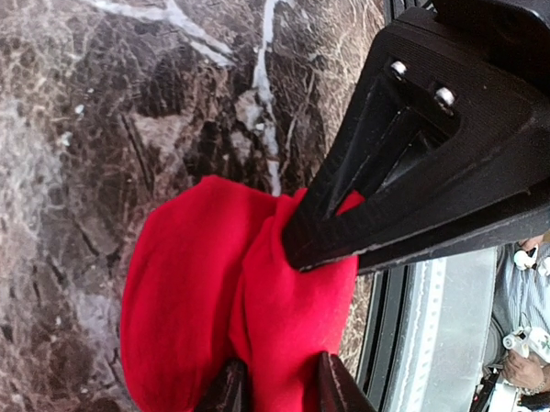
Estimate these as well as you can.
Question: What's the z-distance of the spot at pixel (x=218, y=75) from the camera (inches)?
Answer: I'd estimate 3.8 inches.

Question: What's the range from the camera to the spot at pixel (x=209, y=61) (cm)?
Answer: Estimated at 9.5 centimeters.

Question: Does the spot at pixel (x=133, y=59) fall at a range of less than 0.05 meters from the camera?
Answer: no

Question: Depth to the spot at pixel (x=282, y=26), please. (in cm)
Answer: The depth is 12.0 centimeters.

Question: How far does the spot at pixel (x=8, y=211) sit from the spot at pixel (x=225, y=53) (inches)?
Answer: approx 3.3 inches

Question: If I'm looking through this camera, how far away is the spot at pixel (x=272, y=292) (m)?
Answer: The camera is 0.086 meters from the spot at pixel (x=272, y=292).

